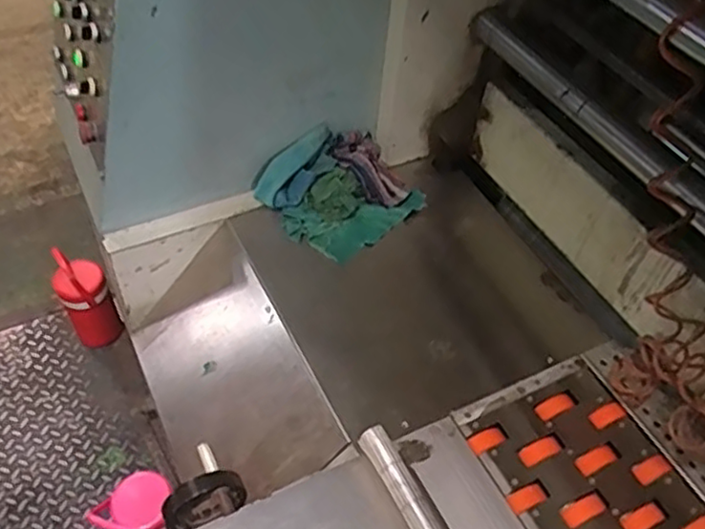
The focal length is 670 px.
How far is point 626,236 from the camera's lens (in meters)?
1.071

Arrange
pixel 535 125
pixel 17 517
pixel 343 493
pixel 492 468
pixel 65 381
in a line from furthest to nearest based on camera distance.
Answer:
pixel 65 381 > pixel 17 517 > pixel 535 125 > pixel 492 468 > pixel 343 493

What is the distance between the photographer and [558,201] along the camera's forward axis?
47.35 inches

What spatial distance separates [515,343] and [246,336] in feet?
1.498

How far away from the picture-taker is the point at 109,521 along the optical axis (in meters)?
1.260

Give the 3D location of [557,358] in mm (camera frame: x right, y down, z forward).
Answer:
(339, 156, 1107)

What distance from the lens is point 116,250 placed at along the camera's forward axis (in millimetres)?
1220

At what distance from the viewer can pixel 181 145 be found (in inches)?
45.46

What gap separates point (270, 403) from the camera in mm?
1087

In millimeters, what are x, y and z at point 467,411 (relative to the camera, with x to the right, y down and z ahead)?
(176, 224, 1023)

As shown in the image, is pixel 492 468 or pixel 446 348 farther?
pixel 446 348

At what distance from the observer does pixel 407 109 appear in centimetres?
129.5

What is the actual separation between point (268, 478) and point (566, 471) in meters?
0.451

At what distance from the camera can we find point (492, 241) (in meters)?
1.270

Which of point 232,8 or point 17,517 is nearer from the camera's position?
point 232,8

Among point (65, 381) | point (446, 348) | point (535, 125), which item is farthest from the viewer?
point (65, 381)

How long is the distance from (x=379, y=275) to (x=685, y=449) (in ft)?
1.805

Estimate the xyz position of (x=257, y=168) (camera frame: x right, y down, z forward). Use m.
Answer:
(-0.181, -0.182, 1.272)

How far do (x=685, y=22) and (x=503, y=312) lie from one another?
0.521 m

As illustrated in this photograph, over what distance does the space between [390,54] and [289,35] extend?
0.189m

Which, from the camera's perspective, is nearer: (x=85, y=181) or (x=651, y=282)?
(x=651, y=282)

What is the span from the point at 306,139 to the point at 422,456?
2.071ft

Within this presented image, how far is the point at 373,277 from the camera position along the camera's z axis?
118.4 centimetres
